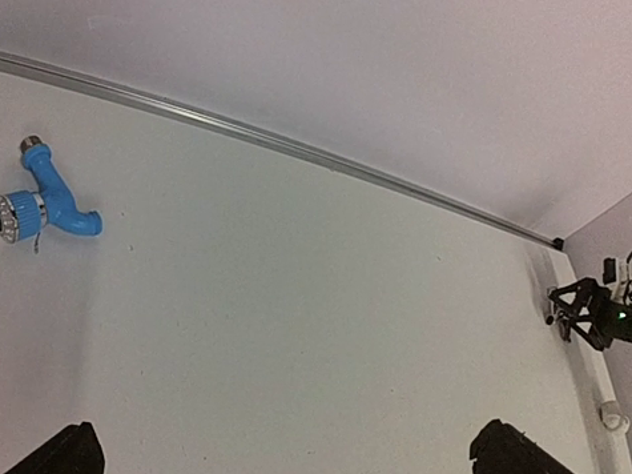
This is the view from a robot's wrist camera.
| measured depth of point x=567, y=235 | 925mm |
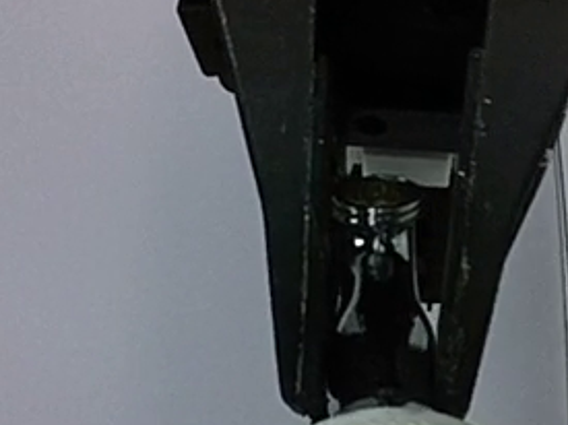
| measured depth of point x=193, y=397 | 603mm |
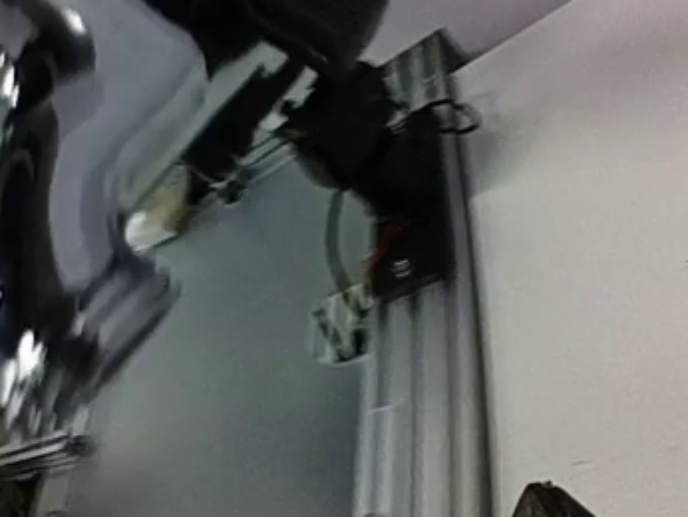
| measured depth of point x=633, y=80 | 496mm |
